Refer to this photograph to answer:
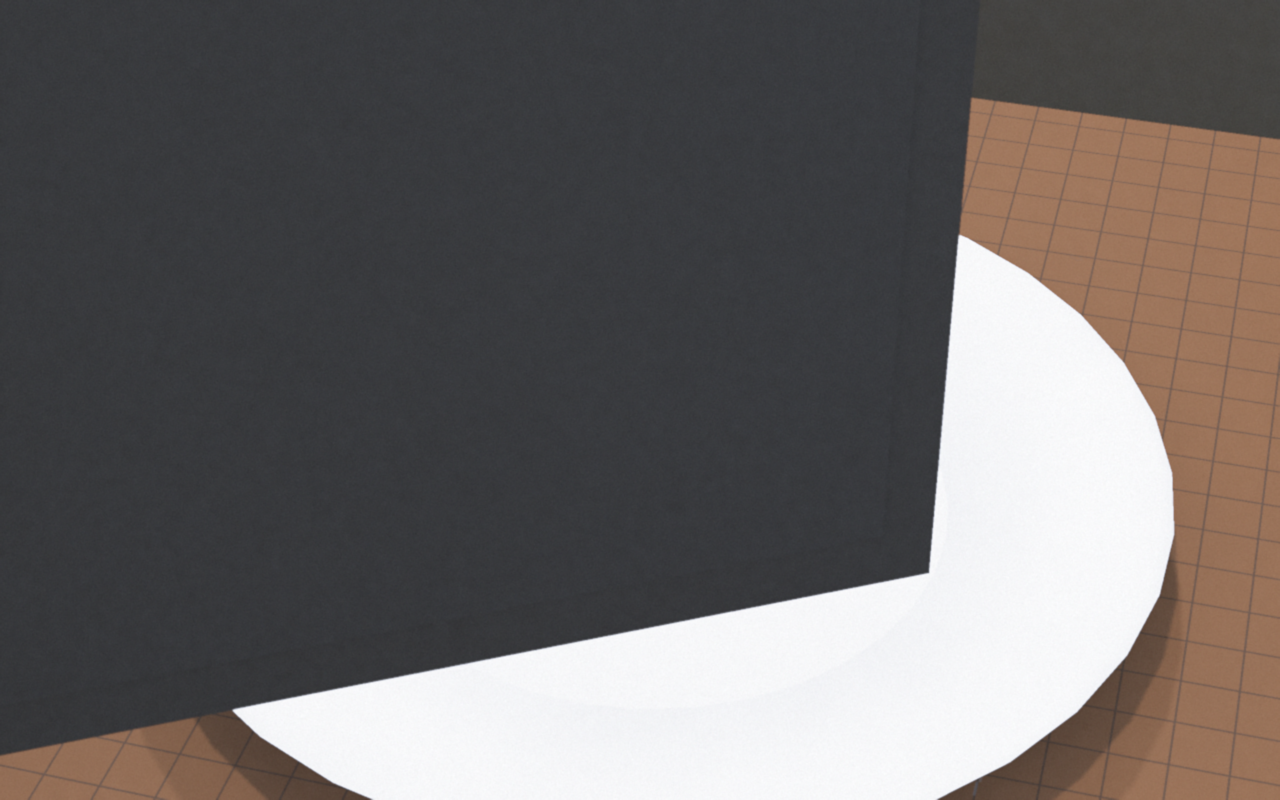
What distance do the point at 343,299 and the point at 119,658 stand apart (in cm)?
7.1

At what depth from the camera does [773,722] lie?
56.9cm

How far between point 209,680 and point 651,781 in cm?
18.6

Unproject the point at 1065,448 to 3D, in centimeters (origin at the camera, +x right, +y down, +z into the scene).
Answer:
(10.9, 1.2, 63.6)

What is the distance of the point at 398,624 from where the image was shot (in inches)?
15.13

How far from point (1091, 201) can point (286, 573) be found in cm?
42.6

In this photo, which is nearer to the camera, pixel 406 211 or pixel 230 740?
pixel 406 211

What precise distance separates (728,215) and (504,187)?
0.034m

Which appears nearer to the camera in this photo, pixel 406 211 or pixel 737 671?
pixel 406 211

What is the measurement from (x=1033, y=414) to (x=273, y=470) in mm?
328

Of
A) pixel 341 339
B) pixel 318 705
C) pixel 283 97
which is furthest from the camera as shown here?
pixel 318 705

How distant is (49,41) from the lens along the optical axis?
308mm

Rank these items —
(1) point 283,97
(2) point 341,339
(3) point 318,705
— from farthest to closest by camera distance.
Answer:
(3) point 318,705 → (2) point 341,339 → (1) point 283,97

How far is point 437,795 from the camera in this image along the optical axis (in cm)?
54.2

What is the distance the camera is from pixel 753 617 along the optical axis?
60.1cm

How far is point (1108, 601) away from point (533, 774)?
144 millimetres

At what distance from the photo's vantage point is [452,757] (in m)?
0.555

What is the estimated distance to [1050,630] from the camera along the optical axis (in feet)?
1.914

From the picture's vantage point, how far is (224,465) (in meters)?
0.356

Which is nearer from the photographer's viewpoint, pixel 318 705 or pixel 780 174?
pixel 780 174

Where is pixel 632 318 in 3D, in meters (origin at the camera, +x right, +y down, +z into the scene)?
(-0.001, -0.012, 0.359)

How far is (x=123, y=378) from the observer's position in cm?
34.2

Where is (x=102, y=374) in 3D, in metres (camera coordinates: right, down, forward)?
(-0.074, -0.004, 0.341)
